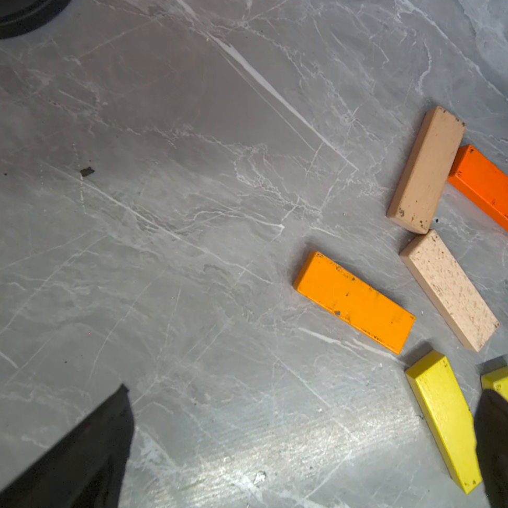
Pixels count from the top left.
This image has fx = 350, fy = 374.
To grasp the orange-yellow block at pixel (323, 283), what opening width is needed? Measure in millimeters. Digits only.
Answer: 27
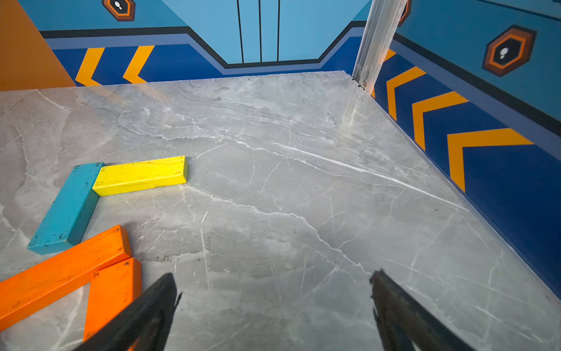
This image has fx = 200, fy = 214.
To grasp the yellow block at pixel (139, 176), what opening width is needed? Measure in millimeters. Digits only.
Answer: 31
